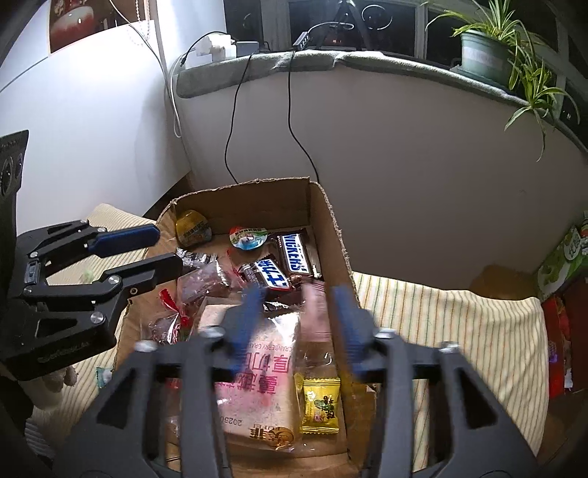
**Question:** Give a pixel on the round foil-lidded jelly cup, and its distance along the optical axis in m.
**Answer:** (x=248, y=237), 0.233 m

**Question:** Give the pixel coordinates of the yellow domed cup.
**Answer:** (x=192, y=228)

**Question:** What distance separates the small yellow pillow-shaped candy from the camera? Give it in m.
**Answer:** 0.124

